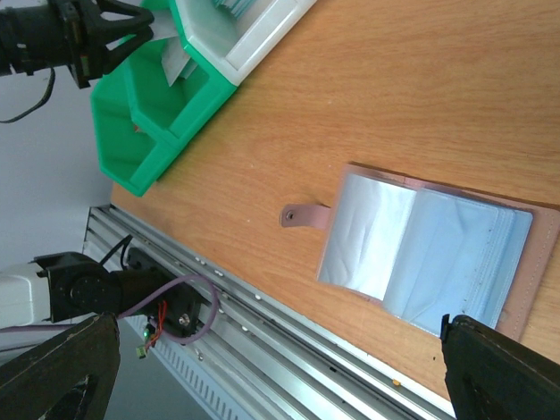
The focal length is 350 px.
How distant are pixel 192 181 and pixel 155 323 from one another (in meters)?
0.193

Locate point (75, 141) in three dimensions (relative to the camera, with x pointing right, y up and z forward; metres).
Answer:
(-0.386, 0.129, 0.653)

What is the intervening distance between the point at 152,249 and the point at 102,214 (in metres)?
0.216

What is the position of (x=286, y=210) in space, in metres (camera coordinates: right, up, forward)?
(0.005, 0.000, 0.305)

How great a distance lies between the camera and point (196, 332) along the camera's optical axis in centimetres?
43.2

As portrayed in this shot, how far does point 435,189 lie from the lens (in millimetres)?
258

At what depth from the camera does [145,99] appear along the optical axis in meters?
0.433

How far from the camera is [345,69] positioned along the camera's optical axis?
319 millimetres

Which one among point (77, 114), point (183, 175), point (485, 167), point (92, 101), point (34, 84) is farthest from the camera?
point (77, 114)

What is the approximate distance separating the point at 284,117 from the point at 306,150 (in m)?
0.050

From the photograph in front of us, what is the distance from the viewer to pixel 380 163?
0.288m

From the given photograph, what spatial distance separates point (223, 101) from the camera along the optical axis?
39.8cm

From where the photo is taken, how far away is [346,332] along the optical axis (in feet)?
0.983

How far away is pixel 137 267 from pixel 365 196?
395 millimetres

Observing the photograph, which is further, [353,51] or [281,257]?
[281,257]

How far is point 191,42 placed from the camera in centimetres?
35.5

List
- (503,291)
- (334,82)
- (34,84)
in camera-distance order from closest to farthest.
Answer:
(503,291) → (334,82) → (34,84)

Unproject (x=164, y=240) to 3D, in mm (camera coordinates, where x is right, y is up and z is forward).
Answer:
(-169, -45, 512)

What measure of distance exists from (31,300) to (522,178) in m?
0.454

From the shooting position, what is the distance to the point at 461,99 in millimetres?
250

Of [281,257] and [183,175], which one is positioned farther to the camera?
[183,175]

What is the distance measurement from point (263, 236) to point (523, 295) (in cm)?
23.4

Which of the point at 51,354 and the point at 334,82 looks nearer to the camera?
the point at 51,354
